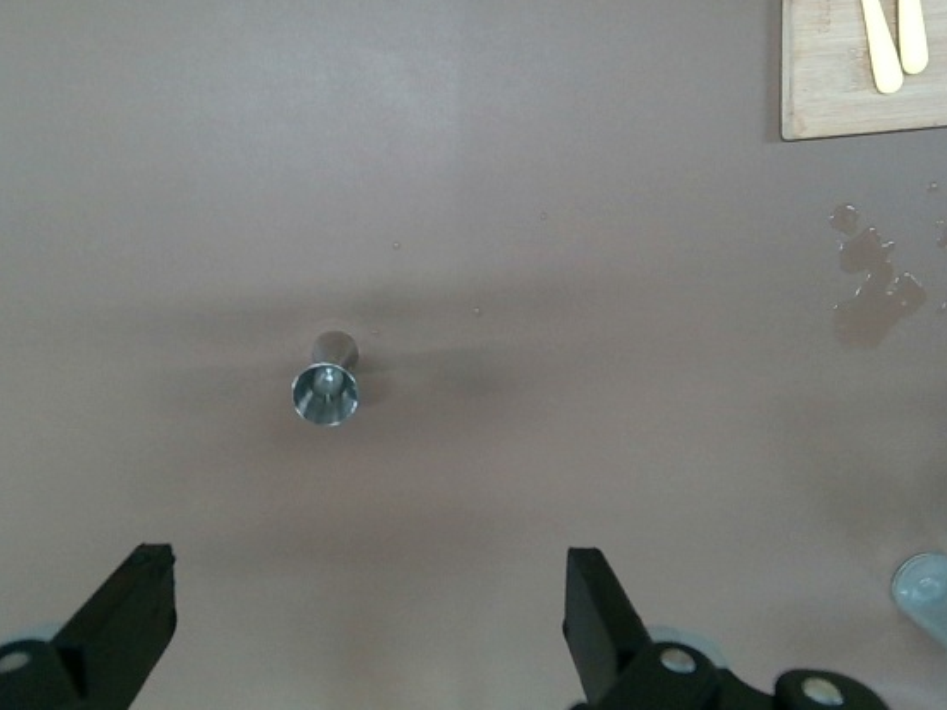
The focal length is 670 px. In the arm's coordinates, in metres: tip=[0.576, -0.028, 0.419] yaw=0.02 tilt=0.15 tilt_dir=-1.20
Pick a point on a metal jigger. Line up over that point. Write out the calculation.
Metal jigger: at (325, 391)
Spot straight below the gripper: (377, 267)
Gap right in the picture ≈ -0.047 m
Gap up in the picture ≈ -0.095 m
Picture right, in the arm's axes = (cos(yaw), sin(yaw)) = (cos(0.02), sin(0.02)) = (1.000, 0.020)
Picture up, in the arm's axes = (-sin(yaw), cos(yaw)) = (-0.020, 1.000)
Move = gap right · picture right + gap up · picture up = -0.047 · (1.000, 0.020) + (-0.095) · (-0.020, 1.000) = (-0.045, -0.096) m
New position = tip + move = (0.576, -0.028) + (-0.045, -0.096) = (0.531, -0.124) m
Distance to move = √((-0.045)² + (-0.096)²) = 0.106 m
Lined up already (within 0.02 m)? 0.106 ≥ 0.02, so no
